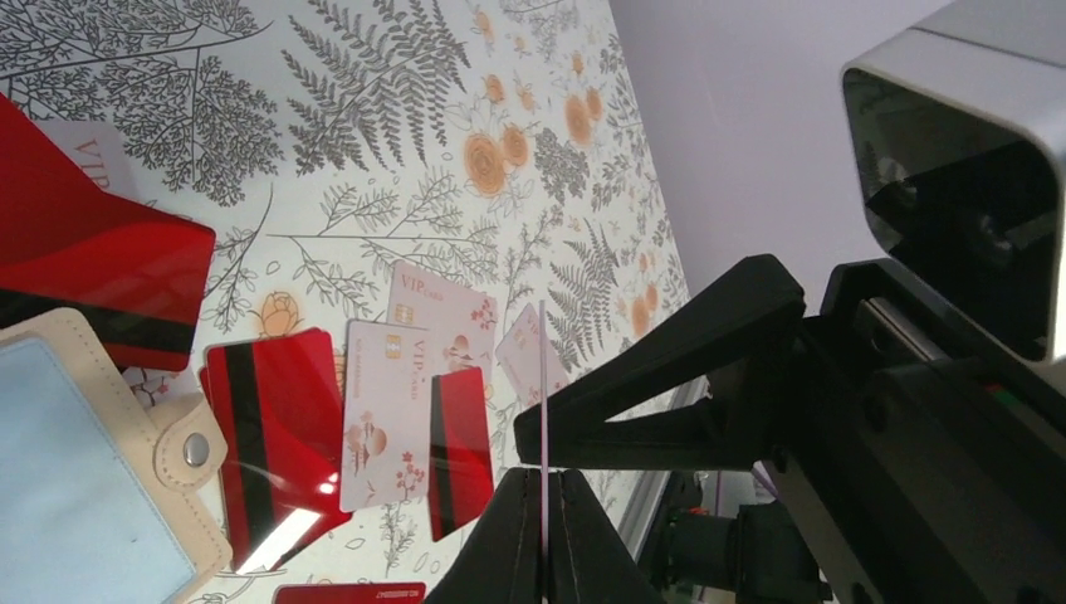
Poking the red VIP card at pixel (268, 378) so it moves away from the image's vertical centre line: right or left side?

right

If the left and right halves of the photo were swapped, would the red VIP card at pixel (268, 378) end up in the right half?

yes

